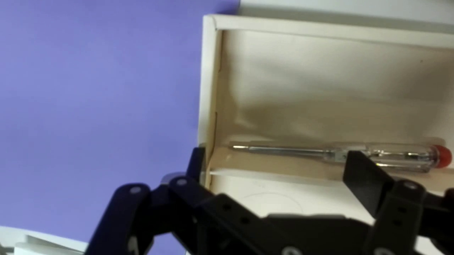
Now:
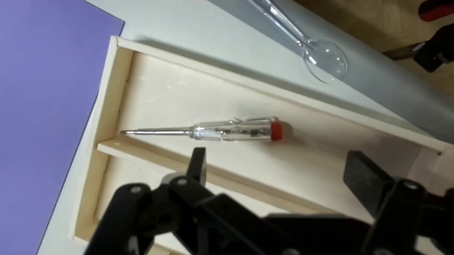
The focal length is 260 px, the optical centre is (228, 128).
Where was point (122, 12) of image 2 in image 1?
out of view
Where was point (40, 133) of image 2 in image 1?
[173, 40]
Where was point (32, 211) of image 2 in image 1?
[182, 155]
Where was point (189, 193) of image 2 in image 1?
on the gripper
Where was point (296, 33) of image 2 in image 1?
out of view
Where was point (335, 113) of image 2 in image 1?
out of view
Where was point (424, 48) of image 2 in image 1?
out of view
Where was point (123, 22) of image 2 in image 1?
out of view
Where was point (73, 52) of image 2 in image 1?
out of view
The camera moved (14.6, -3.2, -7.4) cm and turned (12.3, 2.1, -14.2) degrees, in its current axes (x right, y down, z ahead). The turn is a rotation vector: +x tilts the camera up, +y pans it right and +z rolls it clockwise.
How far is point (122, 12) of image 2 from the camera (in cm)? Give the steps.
Same point in image 1: out of view, so can't triangulate
Depth: about 21.6 cm
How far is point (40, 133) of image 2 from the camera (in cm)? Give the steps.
Same point in image 1: (173, 40)
Lens distortion: small
Corrected for the turn = (173, 40) rotated by (-12.3, -2.1, 14.2) degrees = (182, 87)
Disparity in x = 182 - 40 = 142 px
Pixels from centre = 182 - 228 = -46 px
Depth = (focal length * move right - pixels from centre * move ahead) / disparity = (260 * 14.6 - (-46) * (-7.4)) / 142 = (3796 - 340.4) / 142 = 3455.6 / 142 = 24.3 cm
